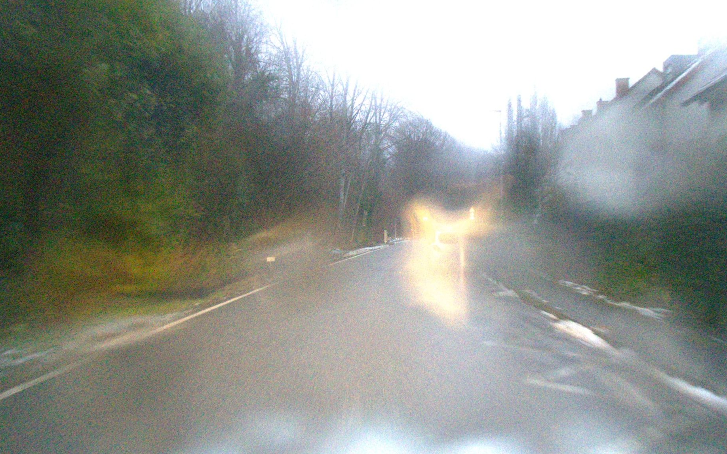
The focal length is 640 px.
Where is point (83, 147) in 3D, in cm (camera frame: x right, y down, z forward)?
(-453, -122, 1038)

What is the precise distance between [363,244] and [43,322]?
50.6m

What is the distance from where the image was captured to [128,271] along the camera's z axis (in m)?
13.7

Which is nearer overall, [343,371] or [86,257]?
[343,371]

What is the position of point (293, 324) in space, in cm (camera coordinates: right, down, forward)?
(-111, 147, 1018)

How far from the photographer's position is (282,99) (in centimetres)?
2705

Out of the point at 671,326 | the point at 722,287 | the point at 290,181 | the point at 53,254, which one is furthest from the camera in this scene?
the point at 290,181

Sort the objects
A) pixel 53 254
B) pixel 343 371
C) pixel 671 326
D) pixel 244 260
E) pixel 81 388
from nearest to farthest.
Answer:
pixel 81 388, pixel 343 371, pixel 671 326, pixel 53 254, pixel 244 260

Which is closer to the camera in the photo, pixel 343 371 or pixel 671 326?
pixel 343 371

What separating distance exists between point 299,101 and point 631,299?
17981 millimetres

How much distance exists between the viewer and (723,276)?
26.6 feet

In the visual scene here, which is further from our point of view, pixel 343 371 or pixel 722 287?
pixel 722 287

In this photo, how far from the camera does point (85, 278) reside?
11584mm

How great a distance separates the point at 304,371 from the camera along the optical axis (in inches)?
278

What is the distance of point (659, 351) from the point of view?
24.1 feet

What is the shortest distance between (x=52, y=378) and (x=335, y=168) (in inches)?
1093

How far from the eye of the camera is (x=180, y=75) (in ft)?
42.0

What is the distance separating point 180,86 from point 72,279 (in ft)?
14.5

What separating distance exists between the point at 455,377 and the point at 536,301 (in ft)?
23.4

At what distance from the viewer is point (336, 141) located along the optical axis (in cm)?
2667

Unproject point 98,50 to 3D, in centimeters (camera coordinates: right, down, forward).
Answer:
(-442, -282, 1071)

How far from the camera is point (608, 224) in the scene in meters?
12.7

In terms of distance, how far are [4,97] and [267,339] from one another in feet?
18.0
